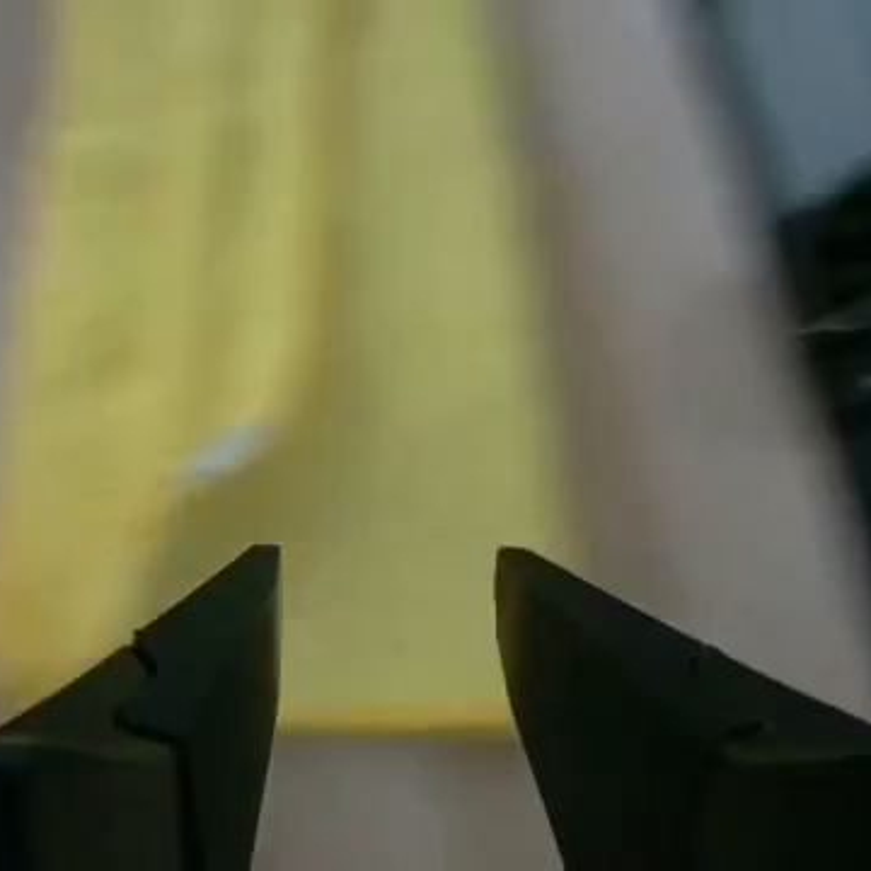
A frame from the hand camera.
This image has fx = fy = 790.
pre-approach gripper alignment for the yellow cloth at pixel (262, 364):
left by 25 mm / up by 5 mm
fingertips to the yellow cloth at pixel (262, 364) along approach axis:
101 mm
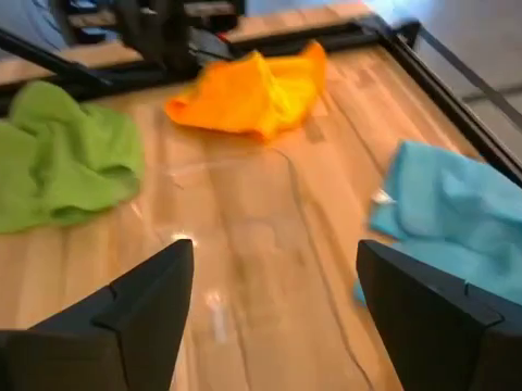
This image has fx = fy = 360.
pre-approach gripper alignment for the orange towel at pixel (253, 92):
left by 9 mm / up by 17 mm
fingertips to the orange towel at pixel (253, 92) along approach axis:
433 mm
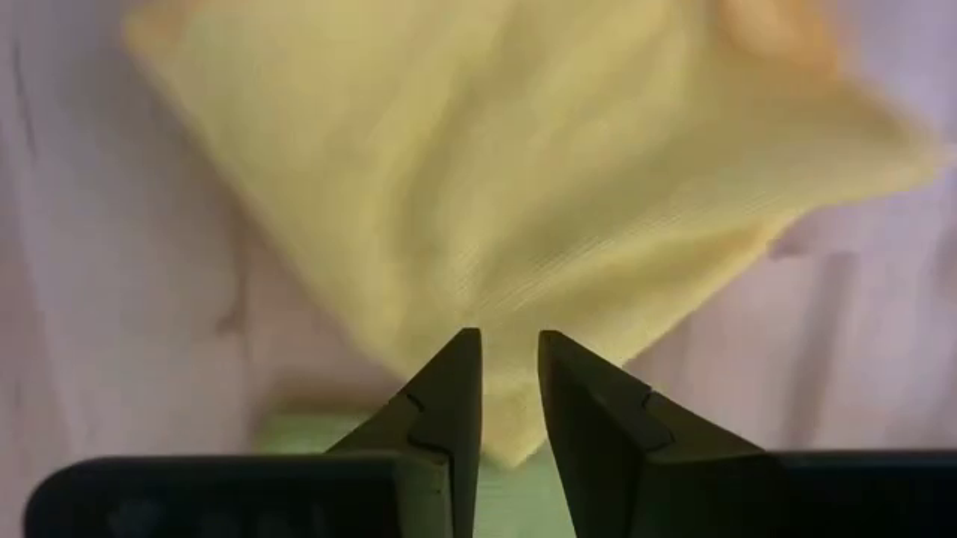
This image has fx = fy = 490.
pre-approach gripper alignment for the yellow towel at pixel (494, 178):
left by 6 mm / up by 32 mm
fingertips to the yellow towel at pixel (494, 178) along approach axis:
42 mm
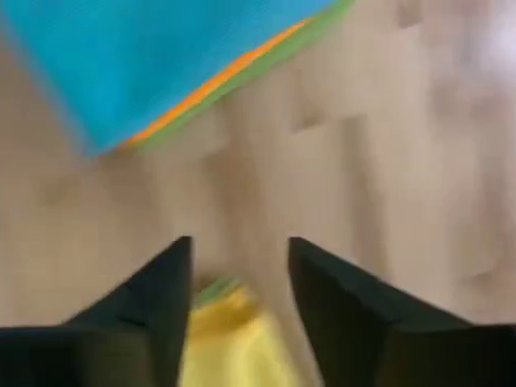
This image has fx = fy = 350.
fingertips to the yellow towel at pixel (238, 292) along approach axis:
82 mm
